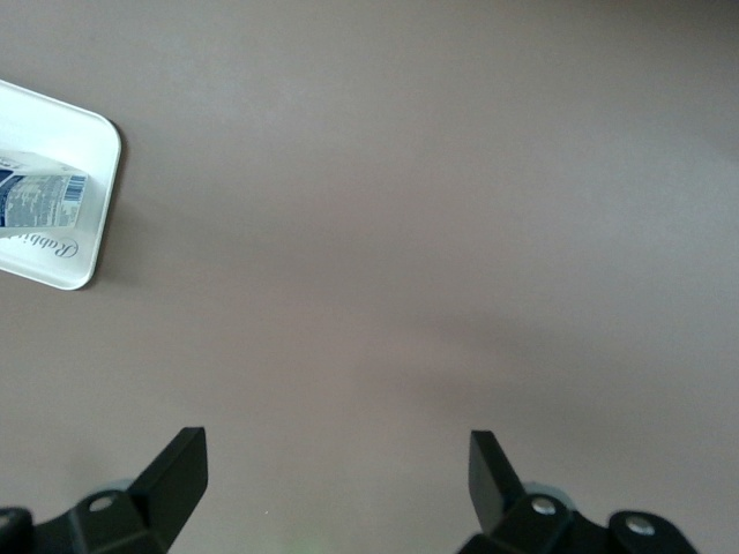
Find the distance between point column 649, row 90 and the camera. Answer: 19.9 in.
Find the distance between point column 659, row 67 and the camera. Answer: 19.7 in.
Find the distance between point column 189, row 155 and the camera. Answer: 21.0 in.
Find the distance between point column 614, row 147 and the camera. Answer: 20.4 in.
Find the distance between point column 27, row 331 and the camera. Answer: 23.0 in.
